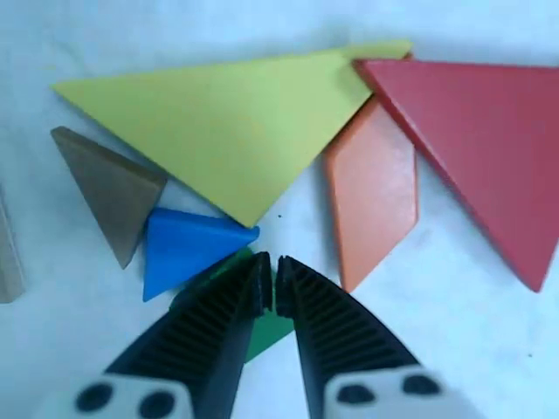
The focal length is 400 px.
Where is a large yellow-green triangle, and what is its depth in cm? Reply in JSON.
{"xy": [235, 121], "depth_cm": 11.0}
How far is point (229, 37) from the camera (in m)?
0.109
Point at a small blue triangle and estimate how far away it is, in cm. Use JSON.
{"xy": [188, 250], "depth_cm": 12.7}
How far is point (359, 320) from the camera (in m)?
0.098
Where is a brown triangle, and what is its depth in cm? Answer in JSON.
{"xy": [109, 188], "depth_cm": 12.0}
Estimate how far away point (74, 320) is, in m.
0.159
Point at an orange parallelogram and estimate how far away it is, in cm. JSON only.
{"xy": [372, 200], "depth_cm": 11.7}
